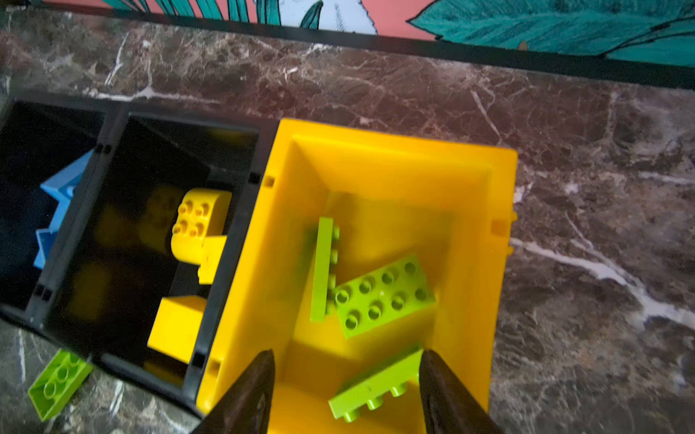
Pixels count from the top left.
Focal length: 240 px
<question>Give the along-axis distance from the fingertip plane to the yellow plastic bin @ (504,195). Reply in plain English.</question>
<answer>The axial distance from the jaws to the yellow plastic bin @ (504,195) is 3.7 cm.</answer>
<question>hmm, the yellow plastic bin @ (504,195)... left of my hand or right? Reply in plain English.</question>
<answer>From the hand's current position, the yellow plastic bin @ (504,195) is to the right.</answer>
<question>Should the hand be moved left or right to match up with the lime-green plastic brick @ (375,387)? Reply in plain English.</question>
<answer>With the gripper as reference, the lime-green plastic brick @ (375,387) sits to the right.</answer>
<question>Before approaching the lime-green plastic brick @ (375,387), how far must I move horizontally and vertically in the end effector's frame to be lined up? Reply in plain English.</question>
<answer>To center the lime-green plastic brick @ (375,387) on the tool axis, the gripper moves 2.0 cm to the right and 5.8 cm down.</answer>
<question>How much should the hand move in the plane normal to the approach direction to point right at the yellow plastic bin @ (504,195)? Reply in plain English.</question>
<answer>The in-plane displacement from the gripper axis to the yellow plastic bin @ (504,195) amounts to 7.1 cm to the right and 5.1 cm up.</answer>
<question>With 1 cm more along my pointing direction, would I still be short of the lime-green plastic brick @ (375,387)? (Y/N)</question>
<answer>Y</answer>
